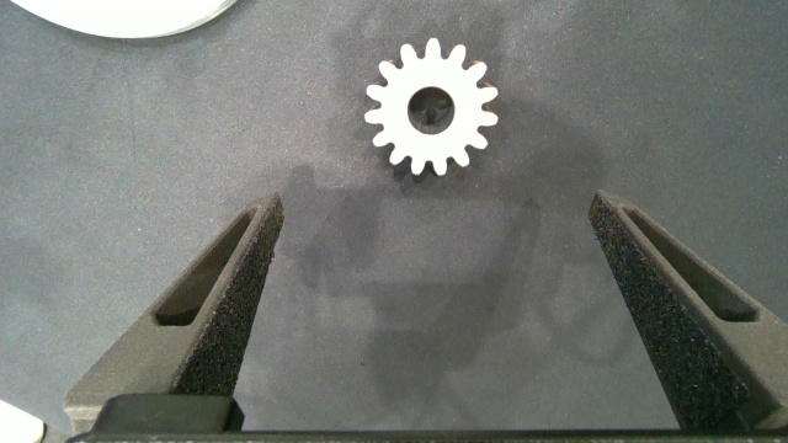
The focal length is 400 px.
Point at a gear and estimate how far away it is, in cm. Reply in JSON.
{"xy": [434, 73], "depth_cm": 12.5}
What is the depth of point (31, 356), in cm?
21.8
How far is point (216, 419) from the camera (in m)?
0.061
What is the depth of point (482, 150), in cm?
15.6
